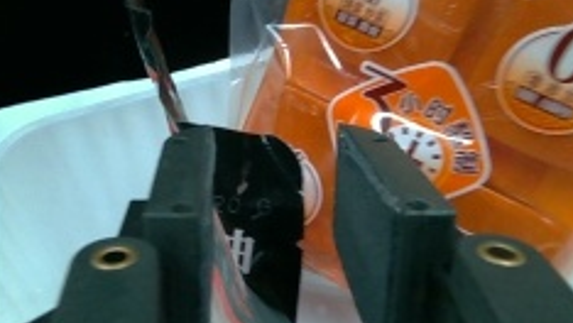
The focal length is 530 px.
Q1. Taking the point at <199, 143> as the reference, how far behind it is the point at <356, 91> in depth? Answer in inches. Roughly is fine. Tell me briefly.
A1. Just about 4 inches.

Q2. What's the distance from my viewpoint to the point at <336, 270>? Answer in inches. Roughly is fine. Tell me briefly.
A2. Close to 9 inches.

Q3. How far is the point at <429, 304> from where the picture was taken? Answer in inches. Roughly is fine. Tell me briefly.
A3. It's roughly 3 inches from the lens.

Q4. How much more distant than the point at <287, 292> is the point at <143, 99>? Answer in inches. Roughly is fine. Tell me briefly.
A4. That's about 4 inches.

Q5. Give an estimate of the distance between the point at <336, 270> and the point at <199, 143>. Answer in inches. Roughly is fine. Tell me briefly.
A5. Somewhere around 6 inches.

